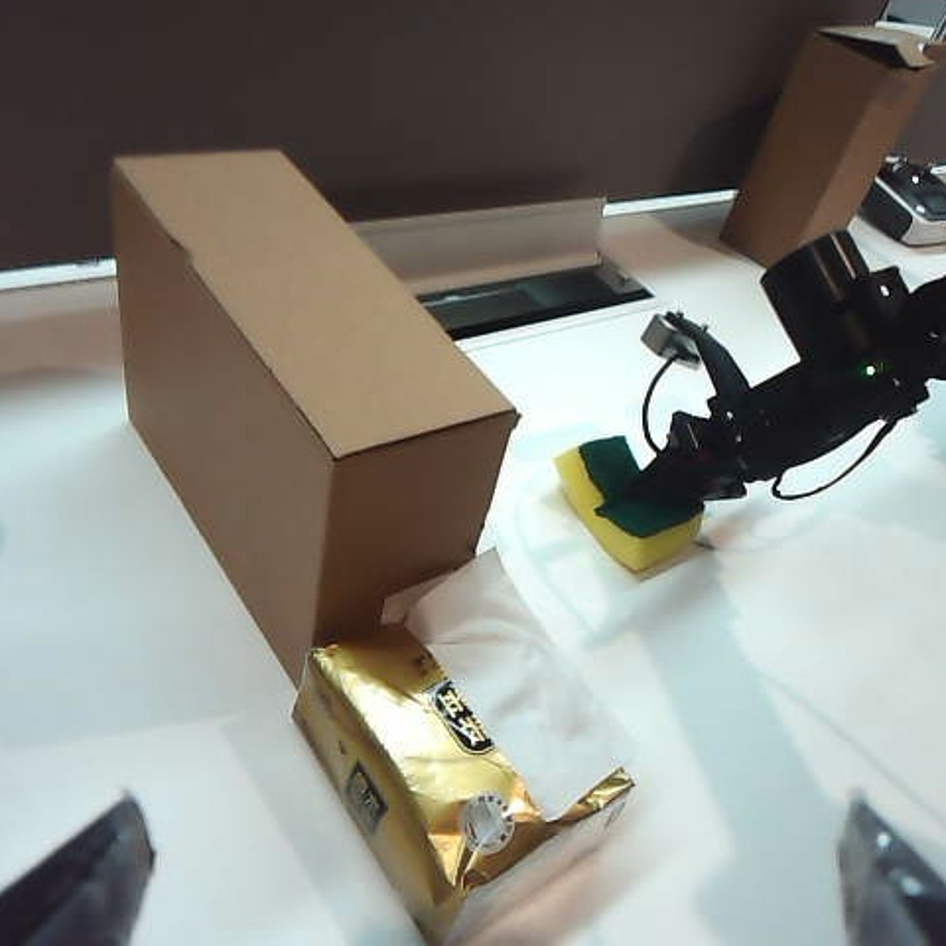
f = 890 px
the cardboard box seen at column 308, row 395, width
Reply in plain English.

The cardboard box seen at column 308, row 395: about 25.9 cm.

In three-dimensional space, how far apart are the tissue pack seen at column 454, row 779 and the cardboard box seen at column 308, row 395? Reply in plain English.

Close to 17.4 cm.

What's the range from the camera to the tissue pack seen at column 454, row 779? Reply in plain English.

I'd say 38.3 cm.

